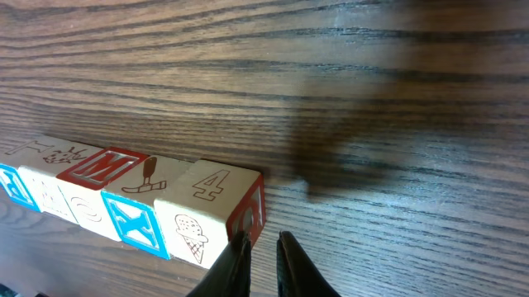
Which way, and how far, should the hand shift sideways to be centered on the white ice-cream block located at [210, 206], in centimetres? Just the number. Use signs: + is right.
-1.7

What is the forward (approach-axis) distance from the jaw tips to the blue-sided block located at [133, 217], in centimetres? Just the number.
1.3

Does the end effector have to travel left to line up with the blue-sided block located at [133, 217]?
Yep.

